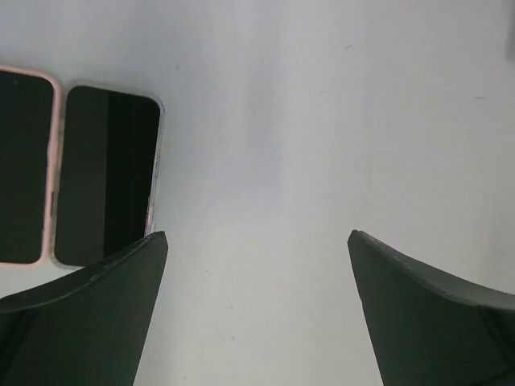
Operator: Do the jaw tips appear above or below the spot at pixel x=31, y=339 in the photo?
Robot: above
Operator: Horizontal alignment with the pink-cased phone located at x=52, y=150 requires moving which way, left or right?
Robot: left
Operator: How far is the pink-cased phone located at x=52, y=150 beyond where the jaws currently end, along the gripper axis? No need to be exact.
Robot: 4 inches
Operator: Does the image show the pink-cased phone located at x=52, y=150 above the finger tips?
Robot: yes
